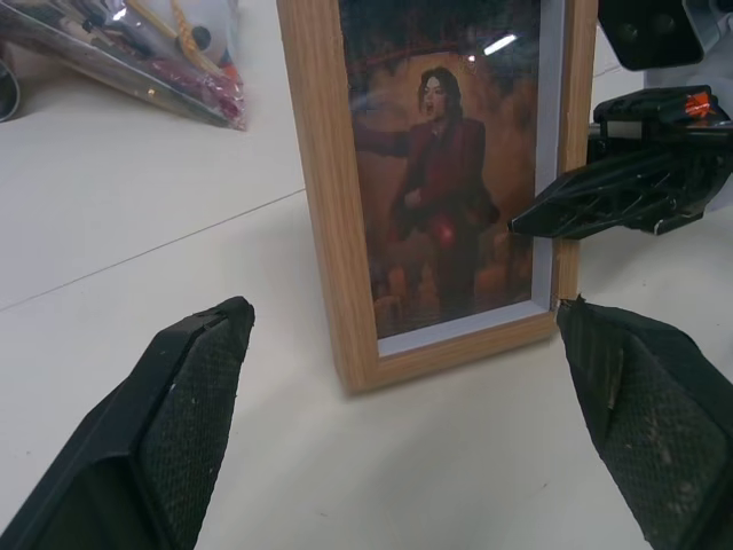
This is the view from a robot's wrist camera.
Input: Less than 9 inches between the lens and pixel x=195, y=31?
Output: no
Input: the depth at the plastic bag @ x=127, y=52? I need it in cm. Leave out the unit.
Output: 41.5
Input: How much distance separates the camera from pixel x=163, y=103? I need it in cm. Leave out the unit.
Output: 44.6
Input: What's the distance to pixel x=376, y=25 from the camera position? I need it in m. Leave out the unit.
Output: 0.152
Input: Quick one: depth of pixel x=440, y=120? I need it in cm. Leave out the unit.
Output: 17.3
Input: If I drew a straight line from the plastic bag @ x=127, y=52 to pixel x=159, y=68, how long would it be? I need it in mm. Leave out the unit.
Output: 29
